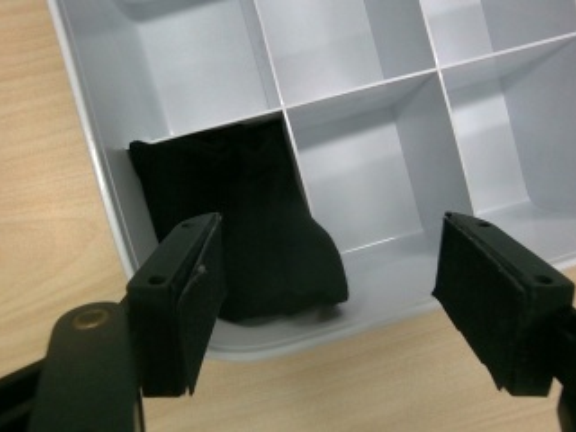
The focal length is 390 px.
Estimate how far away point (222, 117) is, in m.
0.20
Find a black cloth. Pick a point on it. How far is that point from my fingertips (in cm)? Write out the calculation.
Where the fingertips would meet: at (329, 238), depth ≈ 11.2 cm
Black cloth: at (220, 170), depth ≈ 15.5 cm
Forward = object depth − fingertip depth = 15.5 − 11.2 = 4.3 cm
Right of the fingertips ≈ -3.9 cm
Down from the fingertips ≈ -2.5 cm
Total distance = √(forward² + right² + down²) = √(4.3² + (-3.9)² + (-2.5)²) = 6.3 cm
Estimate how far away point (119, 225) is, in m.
0.12
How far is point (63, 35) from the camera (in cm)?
11.4
